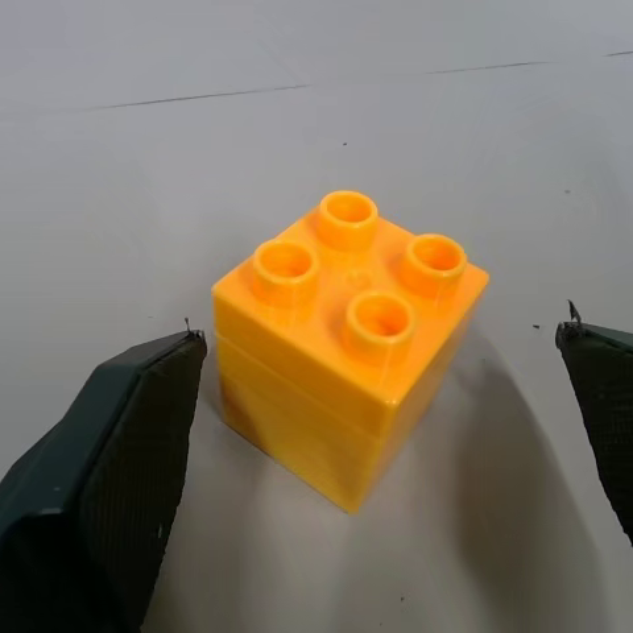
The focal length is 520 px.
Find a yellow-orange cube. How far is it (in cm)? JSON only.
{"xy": [347, 343], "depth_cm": 7.5}
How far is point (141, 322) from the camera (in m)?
0.115
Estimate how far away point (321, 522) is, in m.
0.094
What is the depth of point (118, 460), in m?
0.062
